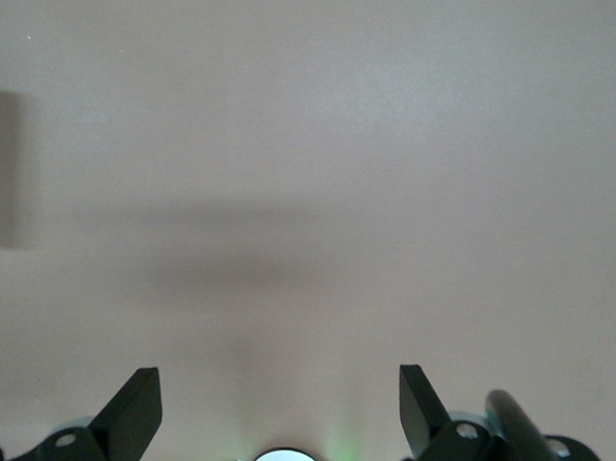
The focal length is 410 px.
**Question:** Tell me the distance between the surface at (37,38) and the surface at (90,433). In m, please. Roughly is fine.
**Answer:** 0.69 m

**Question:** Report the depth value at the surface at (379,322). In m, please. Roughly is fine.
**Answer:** 0.66 m

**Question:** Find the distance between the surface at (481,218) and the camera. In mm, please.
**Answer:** 619 mm

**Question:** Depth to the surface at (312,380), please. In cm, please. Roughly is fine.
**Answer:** 69 cm

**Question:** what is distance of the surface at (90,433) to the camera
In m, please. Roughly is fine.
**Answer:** 0.11 m

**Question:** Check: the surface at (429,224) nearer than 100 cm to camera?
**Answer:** yes

